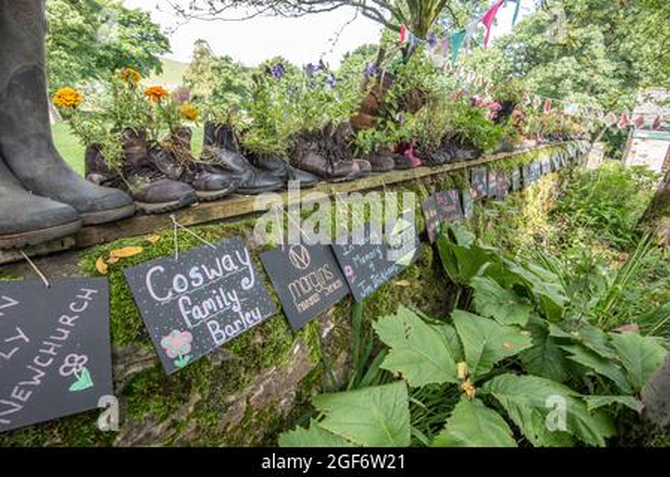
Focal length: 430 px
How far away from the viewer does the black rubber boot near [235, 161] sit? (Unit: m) Estimated at 1.030 m.
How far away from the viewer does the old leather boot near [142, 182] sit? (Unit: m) Estimated at 0.887 m.
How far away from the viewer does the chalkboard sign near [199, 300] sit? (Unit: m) Estimated at 0.857 m.
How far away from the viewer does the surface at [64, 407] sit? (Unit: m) Estimated at 0.676 m.
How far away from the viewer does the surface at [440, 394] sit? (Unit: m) Estimated at 1.226 m.
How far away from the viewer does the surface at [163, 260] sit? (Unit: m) Estimated at 0.833 m.
